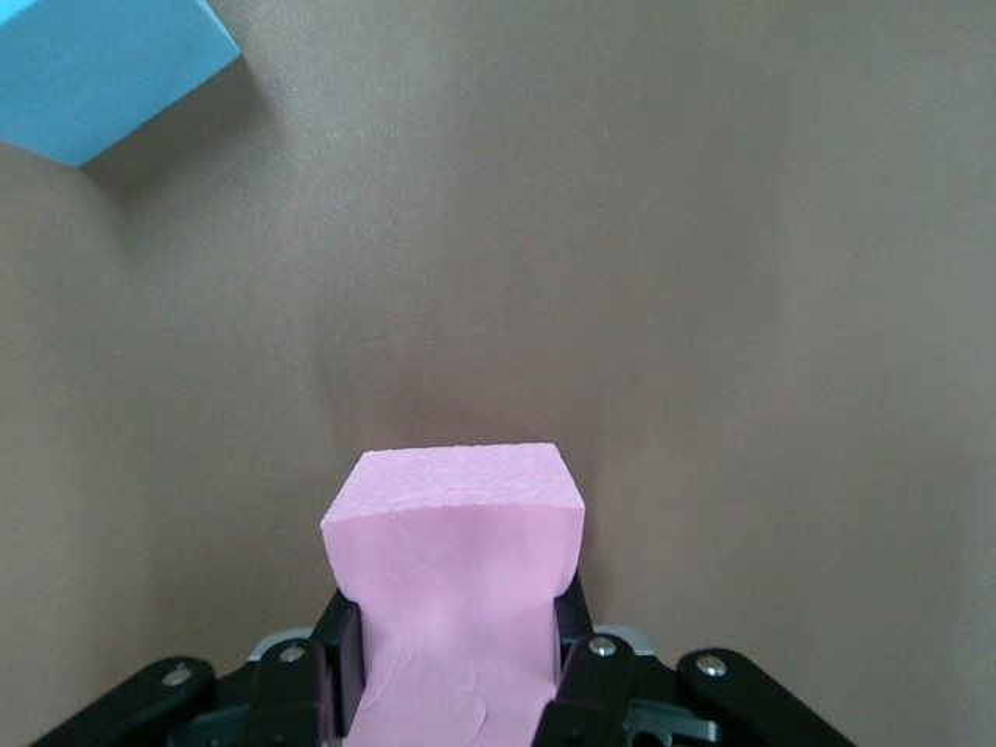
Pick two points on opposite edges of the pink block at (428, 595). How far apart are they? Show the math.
Actual span ≈ 4.7 cm
Edge pixels: (346, 595), (557, 595)
Apparent span = 557 - 346 = 211 px
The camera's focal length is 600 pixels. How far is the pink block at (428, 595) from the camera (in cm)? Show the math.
Depth = focal length * actual span / apparent span = 600 * 4.7 / 211 = 13.4 cm
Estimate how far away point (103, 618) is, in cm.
18.7
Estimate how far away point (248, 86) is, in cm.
17.5
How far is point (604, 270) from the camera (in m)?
0.19
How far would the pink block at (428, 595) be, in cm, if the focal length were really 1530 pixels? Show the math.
Depth = focal length * actual span / apparent span = 1530 * 4.7 / 211 = 34.1 cm
